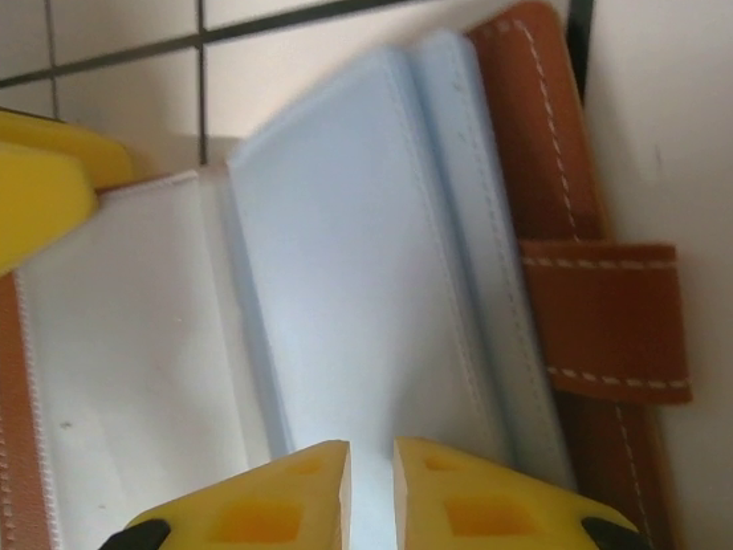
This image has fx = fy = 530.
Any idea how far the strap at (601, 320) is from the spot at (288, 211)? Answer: 6.5 centimeters.
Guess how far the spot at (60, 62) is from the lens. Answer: 19.4 centimeters.
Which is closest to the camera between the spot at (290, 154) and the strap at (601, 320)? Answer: The strap at (601, 320).
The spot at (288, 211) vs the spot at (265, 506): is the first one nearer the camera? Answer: Nope.
